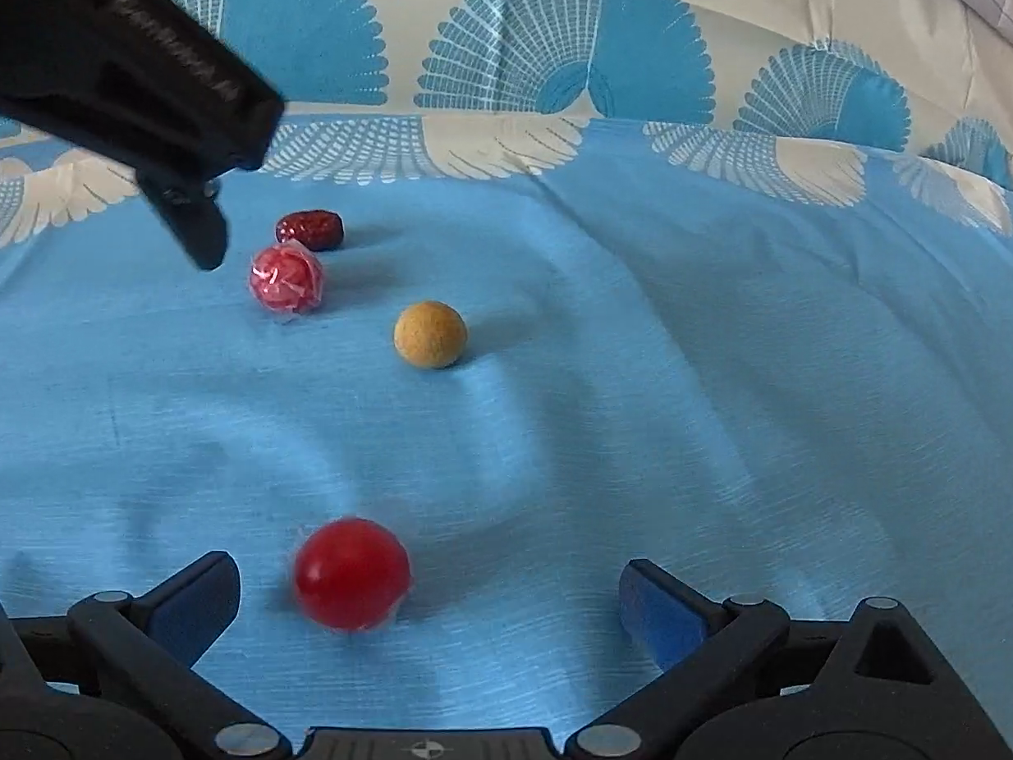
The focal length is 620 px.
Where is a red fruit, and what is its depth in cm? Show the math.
Location: (351, 584)
Edge pixels: (309, 616), (393, 533)
Size in the image = sqrt((393 - 309)^2 + (616 - 533)^2) = 118 px
Real size: about 2.8 cm
Depth = focal length * real size / size in the image = 620 * 2.8 / 118 = 14.7 cm
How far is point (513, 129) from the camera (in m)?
0.423
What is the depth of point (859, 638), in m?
0.070
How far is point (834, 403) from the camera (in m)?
0.211
